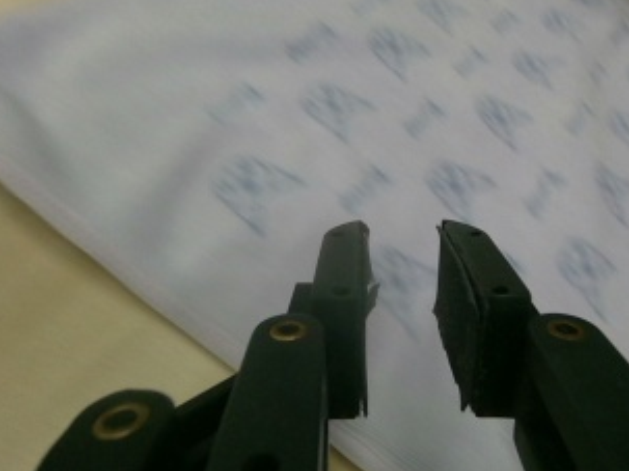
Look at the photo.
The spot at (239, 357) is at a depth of 13.2 cm.
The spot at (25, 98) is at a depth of 16.2 cm.
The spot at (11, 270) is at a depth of 13.3 cm.
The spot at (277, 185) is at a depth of 16.4 cm.
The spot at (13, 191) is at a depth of 14.5 cm.
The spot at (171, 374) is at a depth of 12.7 cm.
